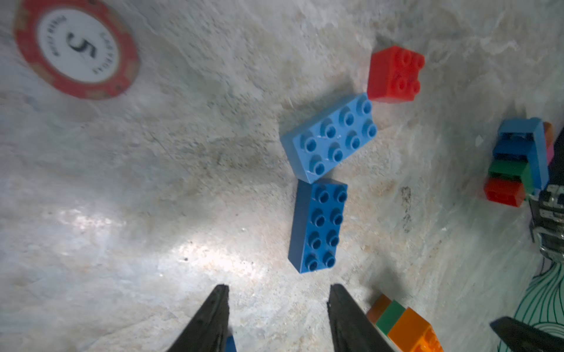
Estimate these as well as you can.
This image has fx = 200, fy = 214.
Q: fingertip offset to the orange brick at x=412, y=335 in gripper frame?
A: right 0.115 metres / down 0.100 metres / forward 0.032 metres
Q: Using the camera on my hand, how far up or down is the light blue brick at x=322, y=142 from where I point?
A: up 0.051 metres
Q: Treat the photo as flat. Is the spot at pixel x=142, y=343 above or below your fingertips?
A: below
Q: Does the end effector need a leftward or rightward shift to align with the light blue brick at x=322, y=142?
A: right
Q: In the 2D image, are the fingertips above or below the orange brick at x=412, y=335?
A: above
